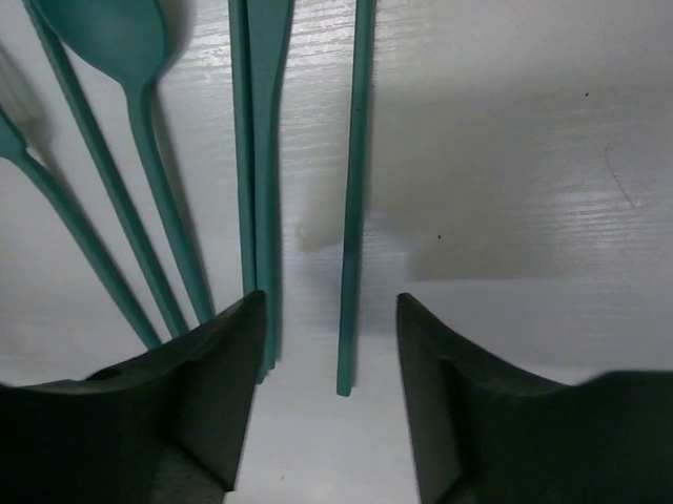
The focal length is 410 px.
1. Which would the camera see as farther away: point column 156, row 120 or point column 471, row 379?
Point column 156, row 120 is farther.
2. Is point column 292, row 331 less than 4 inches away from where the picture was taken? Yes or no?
no
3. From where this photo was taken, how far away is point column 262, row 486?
10.3 inches from the camera.
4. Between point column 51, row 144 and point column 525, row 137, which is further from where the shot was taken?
It's point column 51, row 144.
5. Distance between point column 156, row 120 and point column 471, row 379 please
About 5.4 inches apart.
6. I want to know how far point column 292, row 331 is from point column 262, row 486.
Close to 5.5 inches.
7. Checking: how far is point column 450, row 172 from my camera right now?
About 5.3 inches from the camera.
